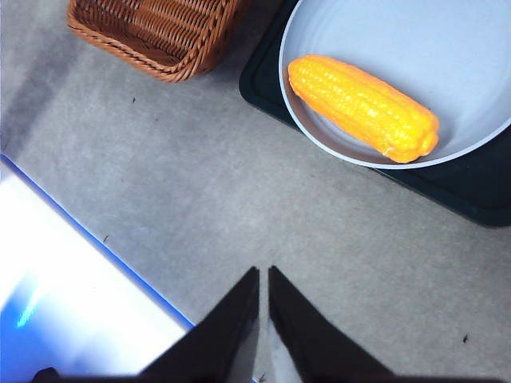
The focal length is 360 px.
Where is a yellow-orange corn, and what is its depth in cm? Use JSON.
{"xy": [364, 107], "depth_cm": 26.7}
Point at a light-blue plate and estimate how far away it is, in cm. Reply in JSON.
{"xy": [448, 48], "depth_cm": 29.1}
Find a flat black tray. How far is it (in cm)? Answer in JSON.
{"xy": [479, 187], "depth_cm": 26.8}
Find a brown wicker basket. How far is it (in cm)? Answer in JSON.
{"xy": [156, 28], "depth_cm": 41.1}
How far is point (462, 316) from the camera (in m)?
0.261
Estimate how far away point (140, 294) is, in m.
0.370
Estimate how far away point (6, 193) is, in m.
0.477
